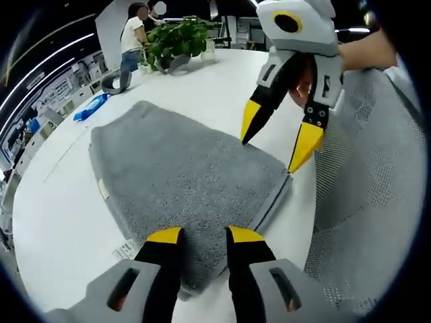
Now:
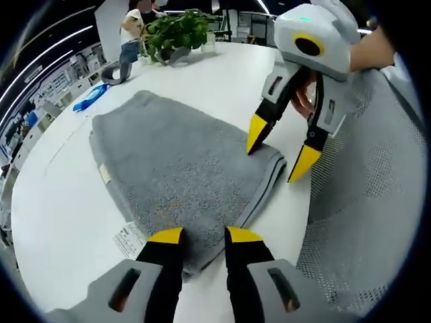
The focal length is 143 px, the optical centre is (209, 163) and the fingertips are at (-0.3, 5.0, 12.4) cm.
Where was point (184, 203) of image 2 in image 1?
[183, 223]
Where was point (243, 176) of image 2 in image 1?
[245, 194]
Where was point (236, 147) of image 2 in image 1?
[237, 160]
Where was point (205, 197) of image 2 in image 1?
[206, 217]
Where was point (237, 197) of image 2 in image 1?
[239, 216]
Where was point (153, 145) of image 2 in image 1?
[153, 156]
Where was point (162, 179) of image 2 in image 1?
[161, 196]
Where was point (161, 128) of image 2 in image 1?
[160, 138]
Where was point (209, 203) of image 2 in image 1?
[210, 223]
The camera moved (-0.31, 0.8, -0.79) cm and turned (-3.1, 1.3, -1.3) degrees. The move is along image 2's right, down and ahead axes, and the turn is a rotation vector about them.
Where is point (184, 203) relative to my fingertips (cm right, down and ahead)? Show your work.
Same point in image 1: (183, 223)
Lens distortion: small
Without the rotation = (183, 223) rotated by (3.1, -1.3, 1.3) degrees = (179, 214)
Disparity in y = 214 - 203 = 11 px
Pixels from centre = 214 - 163 = 51 px
Depth = (focal length * move down - pixels from centre * move ahead) / disparity = (143 * 0.8 - 51 * (-0.79)) / 11 = (114.4 - (-40.29)) / 11 = 154.69 / 11 = 14.1 cm
Right of the camera ≈ -2.6 cm
Down from the camera ≈ 4.1 cm
From the fingertips = (right, down, depth) - fingertips = (-2.6, 4.1, 14.1) - (-0.3, 5.0, 12.4) = (-2.3, -0.9, 1.7) cm
Is that point where the fingertips would close? no
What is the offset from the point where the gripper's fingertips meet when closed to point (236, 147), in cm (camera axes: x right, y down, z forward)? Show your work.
Same point in image 1: (237, 160)
Lens distortion: small
Without the rotation = (237, 160) rotated by (3.1, -1.3, 1.3) degrees = (234, 153)
Disparity in y = 153 - 147 = 6 px, too small to triangulate
Estimated depth ≈ 18.2 cm
Right of the camera = (x - centre x) * depth / focal length = (236 - 209) * 18.2 / 143 = 3.4 cm
Down from the camera = (y - centre y) * depth / focal length = (147 - 163) * 18.2 / 143 = -2.0 cm
From the fingertips = (right, down, depth) - fingertips = (3.4, -2.0, 18.2) - (-0.3, 5.0, 12.4) = (3.7, -7.0, 5.8) cm
Is that point where the fingertips would close? no
